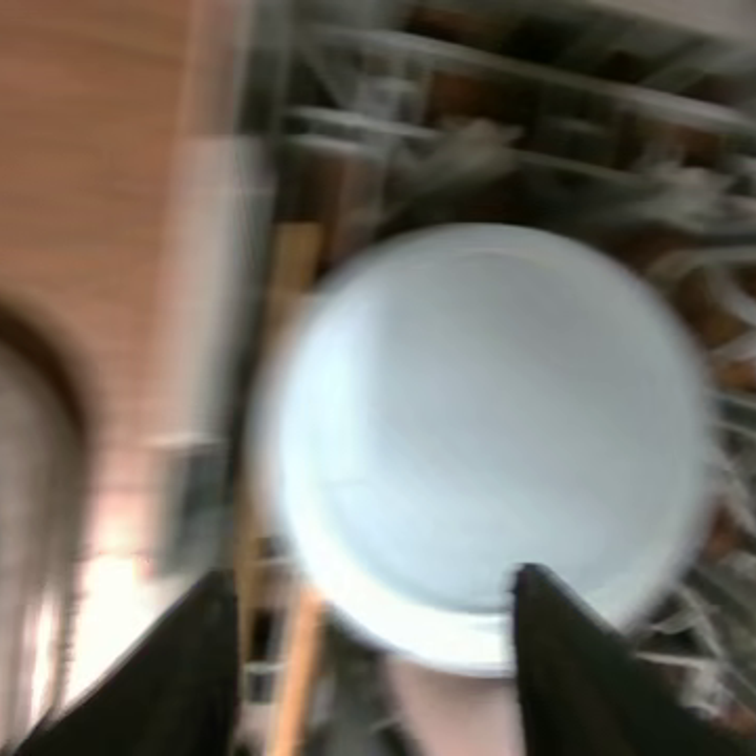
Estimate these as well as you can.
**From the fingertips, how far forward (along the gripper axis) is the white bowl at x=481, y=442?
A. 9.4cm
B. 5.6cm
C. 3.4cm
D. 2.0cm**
B.

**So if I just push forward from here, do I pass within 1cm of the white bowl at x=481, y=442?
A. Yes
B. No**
B.

